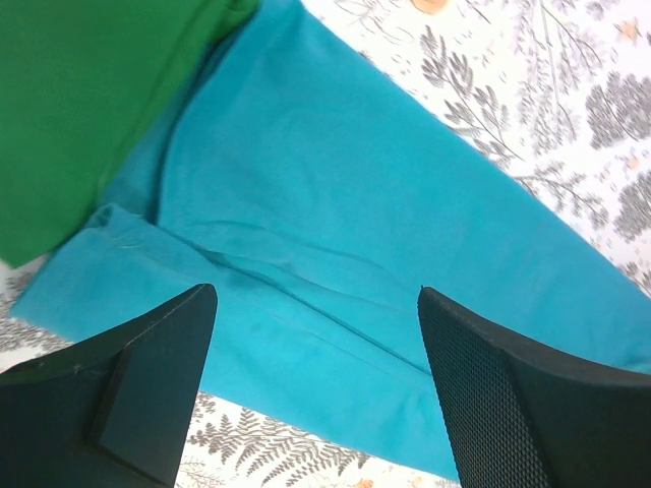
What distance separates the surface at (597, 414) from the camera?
around 0.053 m
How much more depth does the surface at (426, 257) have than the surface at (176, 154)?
around 0.077 m
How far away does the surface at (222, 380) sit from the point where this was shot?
around 0.260 m
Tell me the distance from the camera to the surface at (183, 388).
around 0.118 m
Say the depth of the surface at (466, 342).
around 0.100 m
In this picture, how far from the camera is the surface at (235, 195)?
around 0.215 m
